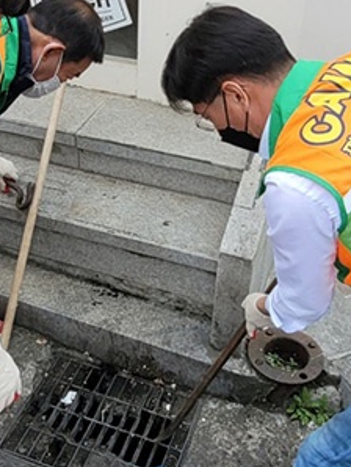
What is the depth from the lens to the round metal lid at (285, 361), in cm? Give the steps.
Opposite edges: (245, 357), (325, 357)
Real size across the line of sight: about 36.7 cm
Apparent size = 325 - 245 = 80 px
Focal length: about 630 px
Distance from the camera = focal length * real size / apparent size = 630 * 36.7 / 80 = 289.0 cm
